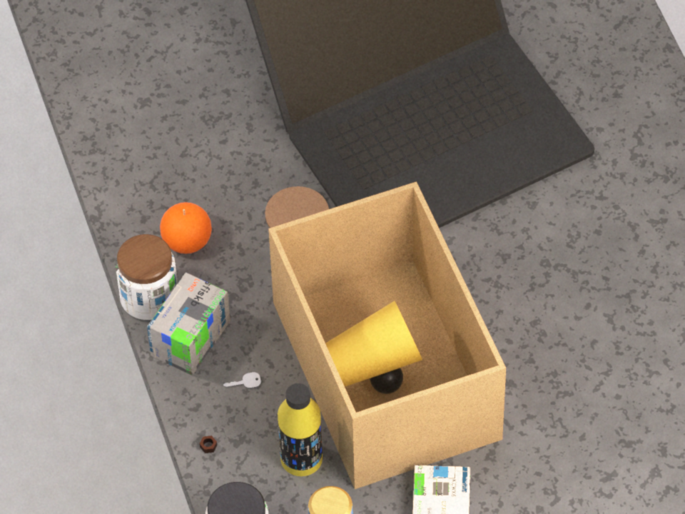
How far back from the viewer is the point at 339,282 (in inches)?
157.74

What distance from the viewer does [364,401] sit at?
391.0 cm

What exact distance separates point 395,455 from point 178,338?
320mm

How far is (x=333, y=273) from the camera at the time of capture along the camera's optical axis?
156.90 inches

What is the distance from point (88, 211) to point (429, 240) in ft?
1.612

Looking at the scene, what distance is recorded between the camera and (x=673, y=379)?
3924 millimetres

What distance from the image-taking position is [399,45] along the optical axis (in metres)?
4.166

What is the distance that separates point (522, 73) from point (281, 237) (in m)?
0.507

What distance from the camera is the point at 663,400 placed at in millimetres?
3907

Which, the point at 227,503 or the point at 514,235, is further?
the point at 514,235

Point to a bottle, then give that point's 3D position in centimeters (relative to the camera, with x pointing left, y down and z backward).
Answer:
[300,432], at (5.2, 21.5, -376.5)

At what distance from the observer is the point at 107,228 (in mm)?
4073

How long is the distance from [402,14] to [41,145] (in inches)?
44.21

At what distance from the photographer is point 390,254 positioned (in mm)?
3998

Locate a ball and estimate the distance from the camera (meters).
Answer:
(387, 381), 3.884 meters

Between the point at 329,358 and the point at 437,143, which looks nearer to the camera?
the point at 329,358

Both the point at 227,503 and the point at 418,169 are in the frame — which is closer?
the point at 227,503

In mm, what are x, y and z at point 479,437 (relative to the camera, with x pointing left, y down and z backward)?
(-173, 228, -3854)

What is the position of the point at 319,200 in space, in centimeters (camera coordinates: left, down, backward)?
(3.1, -7.6, -408.7)
